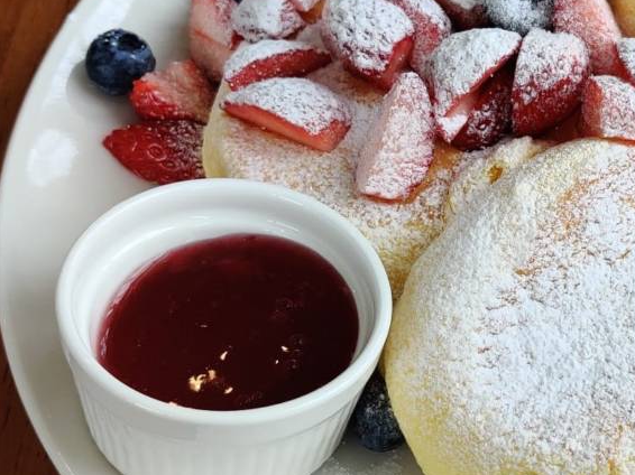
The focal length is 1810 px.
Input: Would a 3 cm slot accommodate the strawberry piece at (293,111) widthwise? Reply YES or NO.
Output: YES.
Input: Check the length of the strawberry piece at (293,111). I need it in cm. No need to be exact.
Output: 3 cm.
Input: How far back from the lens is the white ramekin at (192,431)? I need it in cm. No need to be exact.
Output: 36 cm.
